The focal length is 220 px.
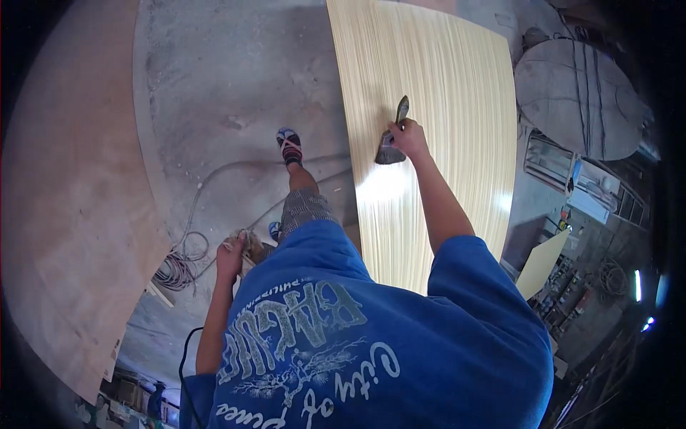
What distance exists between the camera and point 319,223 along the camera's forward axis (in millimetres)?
551

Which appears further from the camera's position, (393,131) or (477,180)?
(477,180)

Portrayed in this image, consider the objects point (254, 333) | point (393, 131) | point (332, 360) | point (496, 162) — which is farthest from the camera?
point (496, 162)

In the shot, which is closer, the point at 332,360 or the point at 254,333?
the point at 332,360

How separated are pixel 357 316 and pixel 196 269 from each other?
5.111ft

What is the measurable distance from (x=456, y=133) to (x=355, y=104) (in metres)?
0.372

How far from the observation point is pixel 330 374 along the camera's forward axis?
164 mm

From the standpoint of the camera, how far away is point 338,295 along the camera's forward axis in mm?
282

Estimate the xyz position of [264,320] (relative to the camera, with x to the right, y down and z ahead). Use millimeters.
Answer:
(-90, 134, 251)

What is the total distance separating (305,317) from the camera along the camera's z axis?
0.821ft

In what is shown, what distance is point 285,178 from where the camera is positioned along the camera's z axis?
47.52 inches

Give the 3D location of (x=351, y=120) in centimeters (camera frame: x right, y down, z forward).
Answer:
(4.7, -26.0, 54.8)

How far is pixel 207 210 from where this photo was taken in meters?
1.212

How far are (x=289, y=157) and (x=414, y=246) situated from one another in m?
0.774

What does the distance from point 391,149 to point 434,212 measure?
0.859 feet

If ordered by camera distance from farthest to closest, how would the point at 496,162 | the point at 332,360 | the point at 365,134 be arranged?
1. the point at 496,162
2. the point at 365,134
3. the point at 332,360

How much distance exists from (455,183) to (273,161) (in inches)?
36.17

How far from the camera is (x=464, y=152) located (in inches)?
26.13

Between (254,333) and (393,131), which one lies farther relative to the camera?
(393,131)

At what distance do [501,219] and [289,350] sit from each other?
1.121m

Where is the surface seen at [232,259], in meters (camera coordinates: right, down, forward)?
(-0.240, 0.099, 0.476)

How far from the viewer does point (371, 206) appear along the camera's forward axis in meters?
0.664

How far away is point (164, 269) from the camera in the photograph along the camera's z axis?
1.302m
